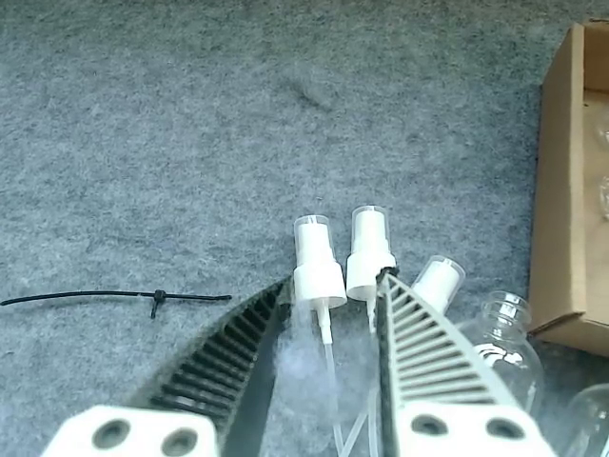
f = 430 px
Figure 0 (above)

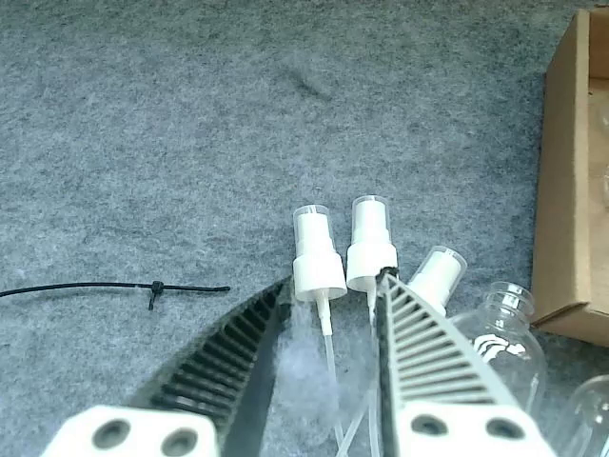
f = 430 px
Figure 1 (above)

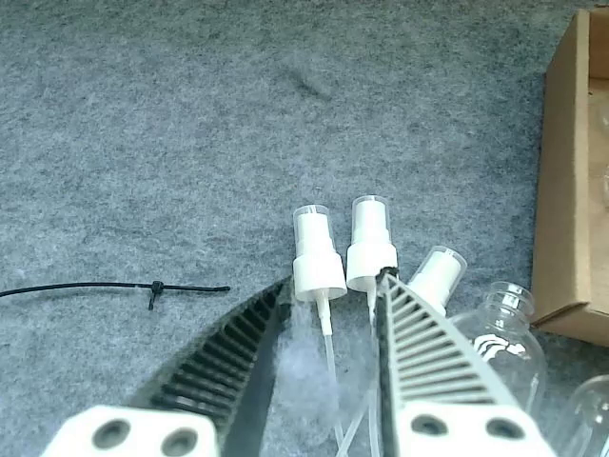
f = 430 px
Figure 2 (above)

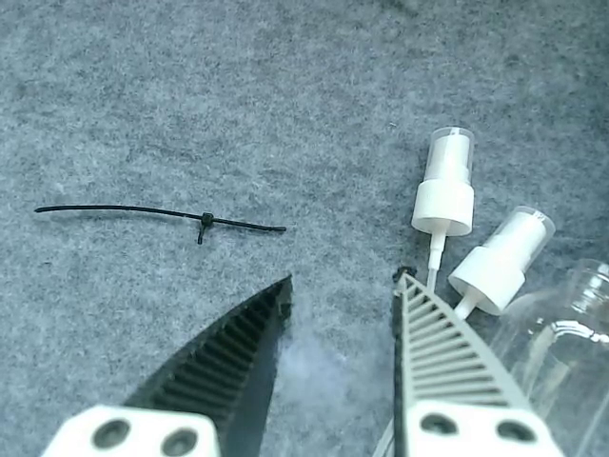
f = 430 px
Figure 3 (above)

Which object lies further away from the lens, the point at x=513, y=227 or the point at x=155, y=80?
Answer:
the point at x=155, y=80
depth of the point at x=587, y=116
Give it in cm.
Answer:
18.9 centimeters
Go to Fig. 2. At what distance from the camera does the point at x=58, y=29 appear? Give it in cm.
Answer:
27.9 centimeters
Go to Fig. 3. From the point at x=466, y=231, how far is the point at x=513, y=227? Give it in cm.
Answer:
1.7 centimeters
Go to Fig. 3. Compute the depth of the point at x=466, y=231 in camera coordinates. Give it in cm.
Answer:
16.8 centimeters
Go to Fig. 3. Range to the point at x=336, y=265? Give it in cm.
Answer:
18.1 centimeters
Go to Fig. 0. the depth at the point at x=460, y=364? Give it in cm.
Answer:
9.1 centimeters
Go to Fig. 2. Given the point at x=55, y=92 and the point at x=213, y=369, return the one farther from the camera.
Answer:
the point at x=55, y=92
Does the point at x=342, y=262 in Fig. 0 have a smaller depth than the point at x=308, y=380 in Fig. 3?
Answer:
no
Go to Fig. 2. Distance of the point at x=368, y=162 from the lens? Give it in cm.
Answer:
22.5 centimeters
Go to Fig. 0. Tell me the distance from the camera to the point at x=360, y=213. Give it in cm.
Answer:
20.3 centimeters
